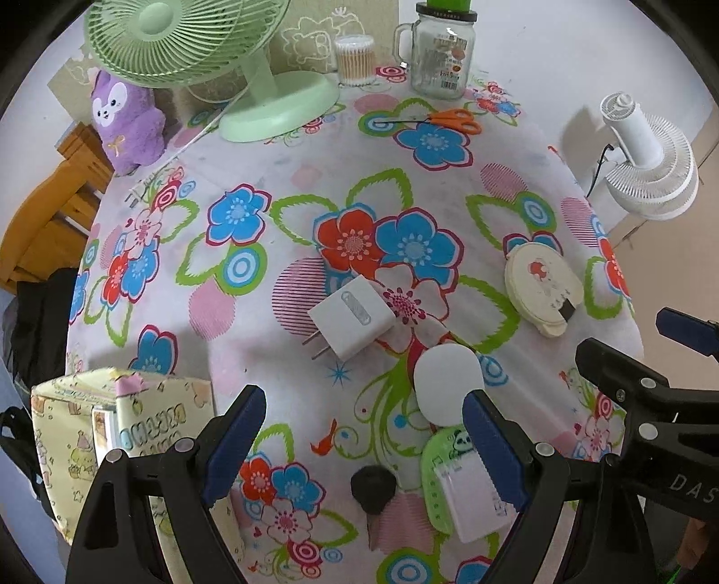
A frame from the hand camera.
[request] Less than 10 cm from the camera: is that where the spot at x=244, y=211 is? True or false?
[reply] false
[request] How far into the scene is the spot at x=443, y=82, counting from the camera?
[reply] 24.6 cm
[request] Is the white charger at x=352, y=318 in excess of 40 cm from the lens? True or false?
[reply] false
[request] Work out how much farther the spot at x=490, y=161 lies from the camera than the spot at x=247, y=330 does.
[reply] 3.5 cm
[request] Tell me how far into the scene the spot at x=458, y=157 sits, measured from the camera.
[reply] 24.3 cm
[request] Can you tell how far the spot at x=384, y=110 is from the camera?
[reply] 27.4 cm
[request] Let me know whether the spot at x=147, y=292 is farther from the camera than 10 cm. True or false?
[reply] true
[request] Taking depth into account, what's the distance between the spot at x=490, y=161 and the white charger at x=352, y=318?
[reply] 22.9 cm
